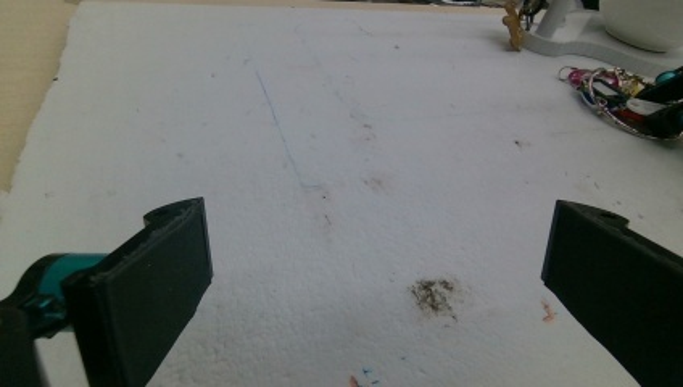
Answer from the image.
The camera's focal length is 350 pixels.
### From the camera's point of view, is the spot at (x=476, y=207) more than 40cm away?
no

### Is the spot at (x=298, y=239) nearer than 39cm to the camera or not?
yes

### Depth reading at the spot at (x=641, y=342)?
approx. 6.6cm

